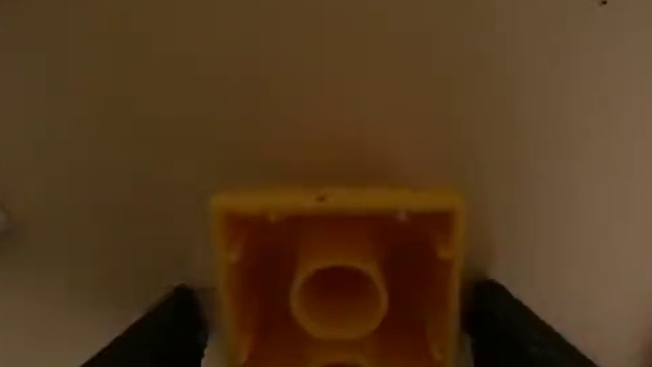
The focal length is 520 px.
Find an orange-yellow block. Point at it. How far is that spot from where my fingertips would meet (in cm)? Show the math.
Where the fingertips would meet: pixel (338, 312), depth ≈ 9.5 cm
Orange-yellow block: pixel (340, 279), depth ≈ 7.6 cm
Ahead = object depth - fingertip depth = 7.6 - 9.5 = -1.9 cm
Right of the fingertips ≈ 0.0 cm
Down from the fingertips ≈ -1.2 cm
Total distance = √(ahead² + right² + down²) = √((-1.9)² + 0.0² + (-1.2)²) = 2.2 cm
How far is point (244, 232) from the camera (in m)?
0.074
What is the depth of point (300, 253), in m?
0.073
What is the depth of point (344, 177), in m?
0.085
